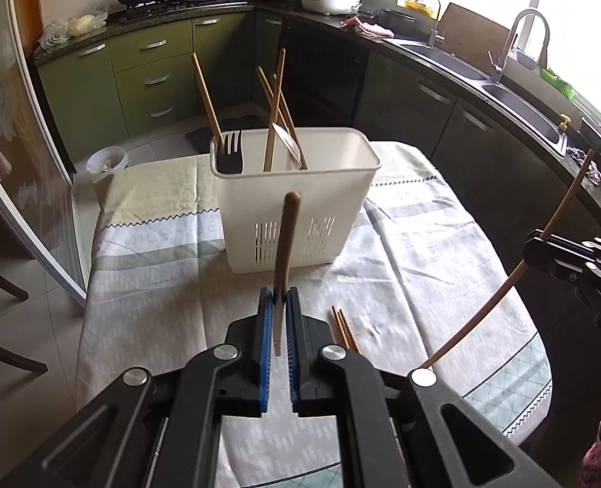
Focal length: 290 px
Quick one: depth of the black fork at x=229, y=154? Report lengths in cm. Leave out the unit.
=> 24.6
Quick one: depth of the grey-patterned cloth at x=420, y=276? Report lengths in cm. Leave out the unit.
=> 36.7
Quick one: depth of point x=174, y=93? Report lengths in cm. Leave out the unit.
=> 140.6
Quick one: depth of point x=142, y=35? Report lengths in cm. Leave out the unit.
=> 100.9
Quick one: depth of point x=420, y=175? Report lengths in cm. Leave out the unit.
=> 49.8
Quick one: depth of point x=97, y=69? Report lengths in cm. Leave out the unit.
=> 98.7
